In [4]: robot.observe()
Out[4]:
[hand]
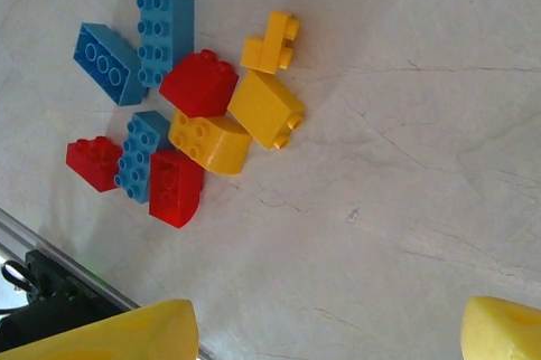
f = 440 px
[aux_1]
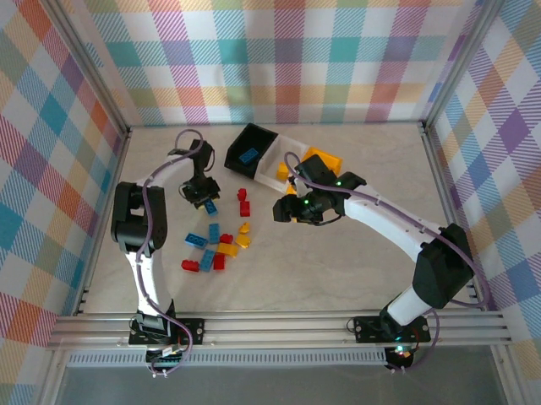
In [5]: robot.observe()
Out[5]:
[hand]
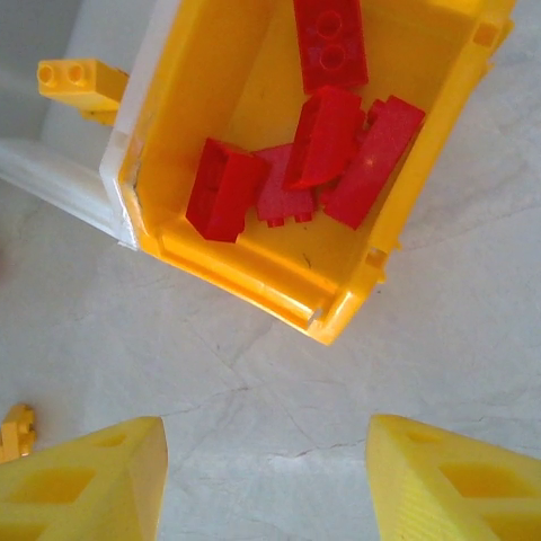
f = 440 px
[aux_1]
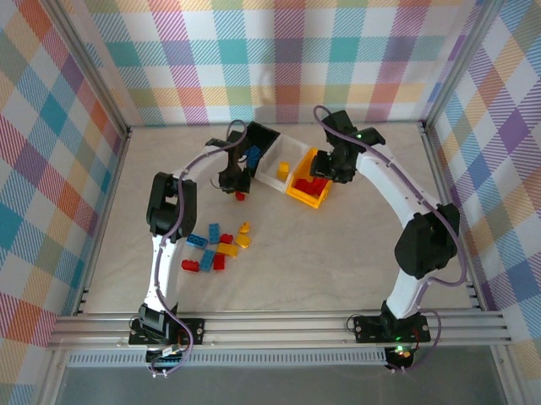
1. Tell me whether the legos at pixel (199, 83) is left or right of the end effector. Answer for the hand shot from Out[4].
Left
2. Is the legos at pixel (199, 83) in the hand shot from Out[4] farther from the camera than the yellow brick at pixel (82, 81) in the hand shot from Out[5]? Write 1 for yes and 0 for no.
1
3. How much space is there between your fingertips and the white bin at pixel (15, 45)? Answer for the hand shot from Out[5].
Roughly 0.270 metres
